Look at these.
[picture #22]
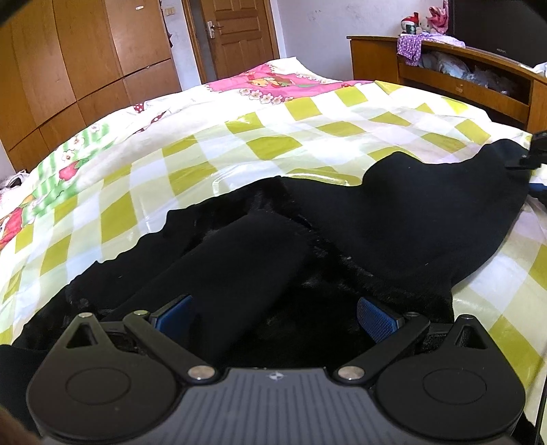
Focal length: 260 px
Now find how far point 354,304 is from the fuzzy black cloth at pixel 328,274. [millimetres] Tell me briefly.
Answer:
Roughly 28 millimetres.
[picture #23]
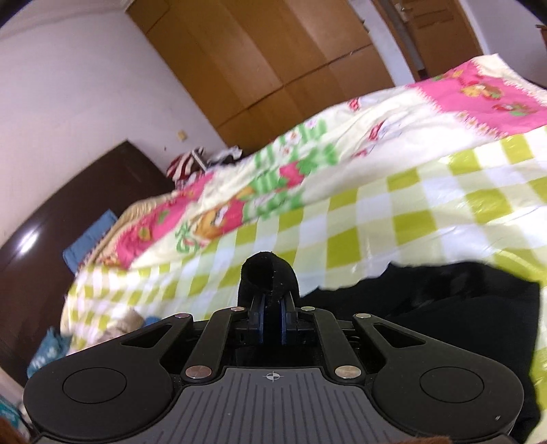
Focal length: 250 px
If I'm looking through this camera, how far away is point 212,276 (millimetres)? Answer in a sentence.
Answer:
I'd estimate 520 millimetres.
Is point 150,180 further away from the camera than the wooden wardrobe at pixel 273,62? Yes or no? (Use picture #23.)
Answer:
no
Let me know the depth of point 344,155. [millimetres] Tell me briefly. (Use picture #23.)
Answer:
Around 633 millimetres.
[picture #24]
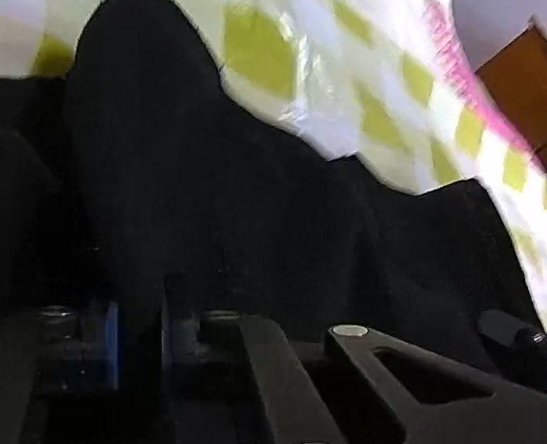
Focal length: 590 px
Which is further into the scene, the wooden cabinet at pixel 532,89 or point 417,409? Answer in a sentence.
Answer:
The wooden cabinet at pixel 532,89 is the farther one.
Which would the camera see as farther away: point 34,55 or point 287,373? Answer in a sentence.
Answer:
It's point 34,55.
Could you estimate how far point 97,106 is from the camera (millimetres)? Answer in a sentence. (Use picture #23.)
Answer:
The depth is 1302 millimetres.
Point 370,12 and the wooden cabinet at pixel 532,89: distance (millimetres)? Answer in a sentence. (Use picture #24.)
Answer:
They're about 1097 millimetres apart.
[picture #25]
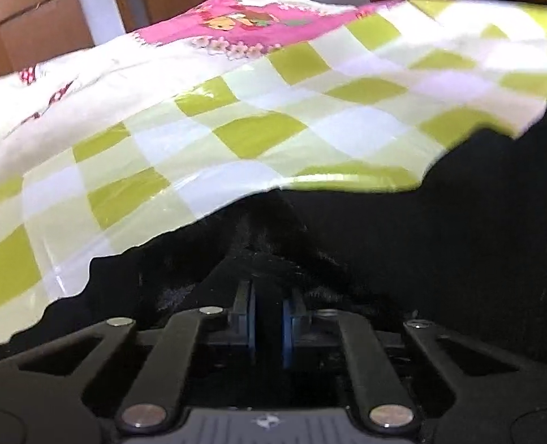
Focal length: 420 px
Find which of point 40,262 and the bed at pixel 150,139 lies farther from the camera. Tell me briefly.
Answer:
The bed at pixel 150,139, by depth.
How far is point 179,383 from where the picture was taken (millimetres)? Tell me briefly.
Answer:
Roughly 70 millimetres from the viewpoint.
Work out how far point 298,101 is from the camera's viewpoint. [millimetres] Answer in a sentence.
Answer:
It's roughly 358 millimetres from the lens.
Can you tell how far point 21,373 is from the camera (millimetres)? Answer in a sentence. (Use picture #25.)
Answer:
It's 65 millimetres away.
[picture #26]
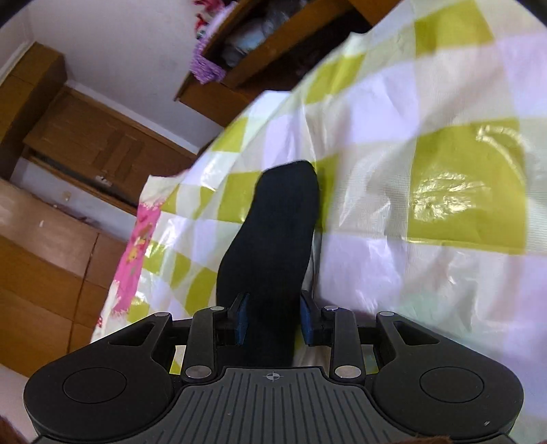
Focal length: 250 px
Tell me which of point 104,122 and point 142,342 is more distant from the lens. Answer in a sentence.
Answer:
Point 104,122 is more distant.
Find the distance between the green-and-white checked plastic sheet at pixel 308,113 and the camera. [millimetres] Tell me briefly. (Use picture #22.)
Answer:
Maybe 403 millimetres.
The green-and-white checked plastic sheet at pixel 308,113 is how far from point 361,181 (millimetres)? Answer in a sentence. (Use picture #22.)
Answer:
That's roughly 242 millimetres.
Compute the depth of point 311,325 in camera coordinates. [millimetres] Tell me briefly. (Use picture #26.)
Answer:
About 90 millimetres from the camera.
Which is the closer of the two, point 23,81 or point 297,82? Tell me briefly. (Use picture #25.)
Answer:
Going with point 297,82.
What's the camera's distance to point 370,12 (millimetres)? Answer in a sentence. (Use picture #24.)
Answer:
I'd say 510 millimetres.
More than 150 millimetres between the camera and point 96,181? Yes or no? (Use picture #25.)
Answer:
yes
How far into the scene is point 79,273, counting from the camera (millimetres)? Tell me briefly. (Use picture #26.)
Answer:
Approximately 1608 millimetres.
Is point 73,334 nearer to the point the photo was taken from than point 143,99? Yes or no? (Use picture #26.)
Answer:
yes
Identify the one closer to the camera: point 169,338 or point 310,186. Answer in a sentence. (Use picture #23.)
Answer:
It looks like point 169,338 is nearer.
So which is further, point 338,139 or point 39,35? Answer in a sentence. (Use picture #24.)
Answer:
Point 338,139 is farther.
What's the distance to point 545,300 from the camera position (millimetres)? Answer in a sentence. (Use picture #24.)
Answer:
It's about 581 millimetres away.
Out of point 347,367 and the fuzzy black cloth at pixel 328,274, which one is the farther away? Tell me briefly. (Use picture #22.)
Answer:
the fuzzy black cloth at pixel 328,274
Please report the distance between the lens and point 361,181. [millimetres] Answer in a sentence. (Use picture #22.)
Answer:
The camera is 224 millimetres from point 361,181.
